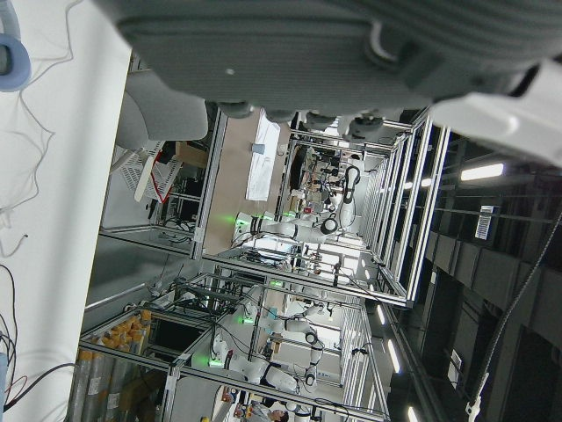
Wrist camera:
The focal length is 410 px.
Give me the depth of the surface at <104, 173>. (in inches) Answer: 41 in
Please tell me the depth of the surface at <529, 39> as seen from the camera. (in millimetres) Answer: 79 mm
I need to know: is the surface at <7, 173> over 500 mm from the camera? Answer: Yep
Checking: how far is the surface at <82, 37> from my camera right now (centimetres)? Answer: 95 cm
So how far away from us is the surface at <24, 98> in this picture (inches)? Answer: 35 in
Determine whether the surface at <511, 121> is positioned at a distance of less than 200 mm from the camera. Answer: Yep
